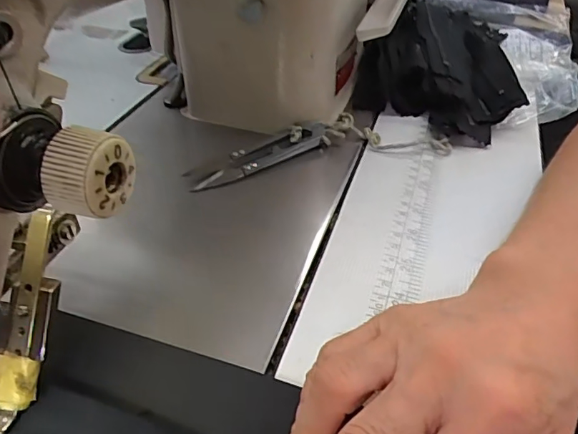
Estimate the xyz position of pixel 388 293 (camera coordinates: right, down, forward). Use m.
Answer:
(0.050, 0.039, 0.253)

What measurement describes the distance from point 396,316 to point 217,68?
0.781ft

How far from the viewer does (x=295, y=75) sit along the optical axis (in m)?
0.35

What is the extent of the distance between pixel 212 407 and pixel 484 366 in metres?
0.11

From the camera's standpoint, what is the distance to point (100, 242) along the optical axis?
322 mm

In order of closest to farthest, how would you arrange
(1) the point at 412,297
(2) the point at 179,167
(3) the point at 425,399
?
(3) the point at 425,399, (1) the point at 412,297, (2) the point at 179,167

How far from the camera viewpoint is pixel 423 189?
322 mm

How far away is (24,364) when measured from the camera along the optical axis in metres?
0.19

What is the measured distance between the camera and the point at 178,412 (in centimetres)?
20.1

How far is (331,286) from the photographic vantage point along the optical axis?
0.26 m

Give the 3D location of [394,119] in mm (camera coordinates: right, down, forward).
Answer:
(82, -75, 390)

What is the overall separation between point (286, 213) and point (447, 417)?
0.693 feet

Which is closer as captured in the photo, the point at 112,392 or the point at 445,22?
the point at 112,392

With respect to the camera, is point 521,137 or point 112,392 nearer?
point 112,392

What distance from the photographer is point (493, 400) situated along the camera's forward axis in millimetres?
151

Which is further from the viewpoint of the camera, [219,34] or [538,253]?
[219,34]

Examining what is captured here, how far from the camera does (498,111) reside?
375mm

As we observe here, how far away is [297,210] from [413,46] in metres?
0.20

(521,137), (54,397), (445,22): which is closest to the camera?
(54,397)

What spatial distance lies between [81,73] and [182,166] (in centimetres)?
18.0

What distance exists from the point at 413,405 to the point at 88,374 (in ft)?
0.45

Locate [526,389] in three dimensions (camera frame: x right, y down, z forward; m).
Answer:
(0.074, 0.054, 0.157)

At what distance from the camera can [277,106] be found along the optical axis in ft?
1.24
